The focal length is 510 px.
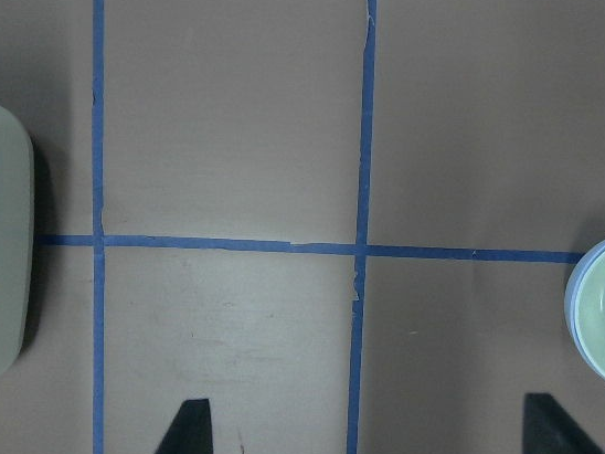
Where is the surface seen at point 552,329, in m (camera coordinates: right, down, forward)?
(0.227, 0.093, 0.457)

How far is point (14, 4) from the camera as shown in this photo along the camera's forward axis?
18.41 inches

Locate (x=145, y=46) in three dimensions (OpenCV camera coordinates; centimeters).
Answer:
(-14.0, -16.1, 46.2)

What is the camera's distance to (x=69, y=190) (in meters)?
0.479

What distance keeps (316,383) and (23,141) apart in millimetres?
336

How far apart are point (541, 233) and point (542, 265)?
0.029m

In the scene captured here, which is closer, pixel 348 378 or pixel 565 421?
pixel 565 421

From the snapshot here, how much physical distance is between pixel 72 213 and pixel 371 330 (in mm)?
296

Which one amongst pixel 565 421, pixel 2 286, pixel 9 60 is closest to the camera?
pixel 565 421

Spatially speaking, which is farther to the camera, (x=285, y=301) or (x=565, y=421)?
(x=285, y=301)

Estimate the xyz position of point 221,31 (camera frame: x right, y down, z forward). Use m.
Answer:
(-0.072, -0.173, 0.455)

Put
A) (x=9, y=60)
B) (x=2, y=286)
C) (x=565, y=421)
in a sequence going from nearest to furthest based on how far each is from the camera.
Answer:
1. (x=565, y=421)
2. (x=2, y=286)
3. (x=9, y=60)

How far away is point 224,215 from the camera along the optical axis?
0.470 meters

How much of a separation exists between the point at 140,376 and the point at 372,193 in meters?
0.276

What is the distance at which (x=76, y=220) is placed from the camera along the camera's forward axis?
1.579 feet

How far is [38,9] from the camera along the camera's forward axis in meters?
0.466

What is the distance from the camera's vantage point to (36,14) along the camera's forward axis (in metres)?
0.467

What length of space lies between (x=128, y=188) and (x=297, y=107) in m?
0.171

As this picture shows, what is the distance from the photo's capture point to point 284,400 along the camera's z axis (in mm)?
481

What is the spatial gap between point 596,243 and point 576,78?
146 mm

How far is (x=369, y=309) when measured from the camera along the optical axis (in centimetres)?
46.7

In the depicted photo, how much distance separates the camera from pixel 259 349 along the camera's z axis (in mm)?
478

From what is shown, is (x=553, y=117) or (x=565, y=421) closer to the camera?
(x=565, y=421)
